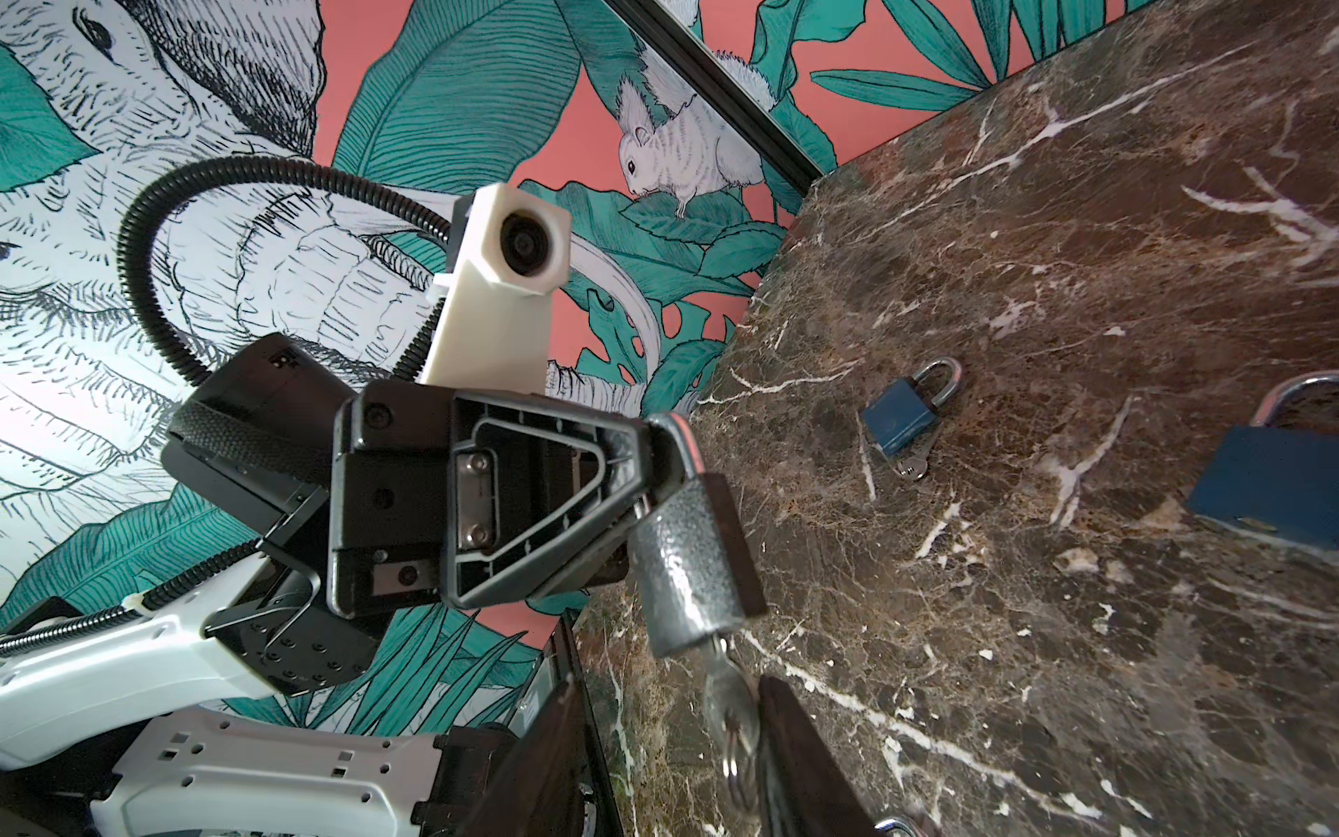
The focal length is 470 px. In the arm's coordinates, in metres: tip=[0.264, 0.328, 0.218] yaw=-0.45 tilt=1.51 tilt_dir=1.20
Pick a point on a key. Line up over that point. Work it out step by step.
Key: at (724, 689)
Spot straight below the gripper: below the picture
Error right in the picture ~ 0.015 m
Error up in the picture ~ -0.003 m
Picture right, in the arm's axes = (cos(yaw), sin(yaw)) = (cos(-0.45), sin(-0.45)) = (0.900, -0.435)
Picture up, in the arm's axes = (-sin(yaw), cos(yaw)) = (0.435, 0.900)
Move = error right * picture right + error up * picture up = 0.015 * (0.900, -0.435) + (-0.003) * (0.435, 0.900) = (0.012, -0.009) m
New position = tip + move = (0.264, 0.328) + (0.012, -0.009) = (0.276, 0.319) m
Length of the move = sqrt(0.012**2 + (-0.009)**2) = 0.015 m
Lined up to begin with (within 0.02 m)? 0.015 < 0.02, so yes
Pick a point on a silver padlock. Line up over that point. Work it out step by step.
Silver padlock: at (689, 572)
Spot straight below the gripper: below the picture
Error right in the picture ~ 0.022 m
Error up in the picture ~ 0.010 m
Picture right, in the arm's axes = (cos(yaw), sin(yaw)) = (cos(-0.45), sin(-0.45)) = (0.900, -0.435)
Picture up, in the arm's axes = (-sin(yaw), cos(yaw)) = (0.435, 0.900)
Move = error right * picture right + error up * picture up = 0.022 * (0.900, -0.435) + 0.010 * (0.435, 0.900) = (0.024, -0.001) m
New position = tip + move = (0.264, 0.328) + (0.024, -0.001) = (0.288, 0.327) m
Length of the move = sqrt(0.024**2 + (-0.001)**2) = 0.024 m
Lined up to begin with (within 0.02 m)? 0.024 >= 0.02, so no
